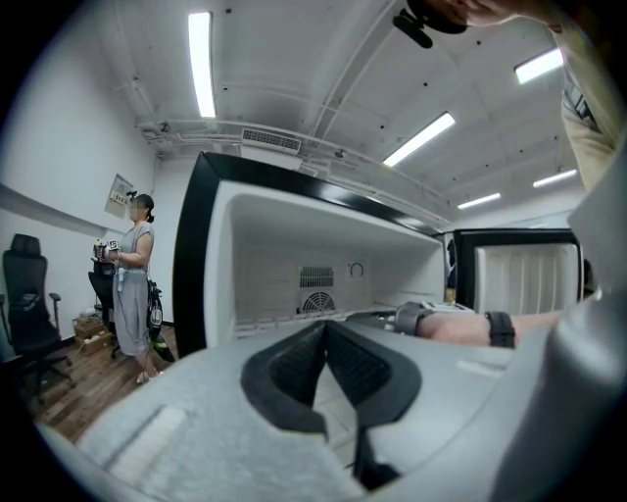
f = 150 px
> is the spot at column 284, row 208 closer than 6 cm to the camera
no
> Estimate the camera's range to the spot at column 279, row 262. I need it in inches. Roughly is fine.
12 in
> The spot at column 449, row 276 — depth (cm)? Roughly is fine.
24 cm
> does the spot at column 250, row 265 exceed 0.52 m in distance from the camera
no
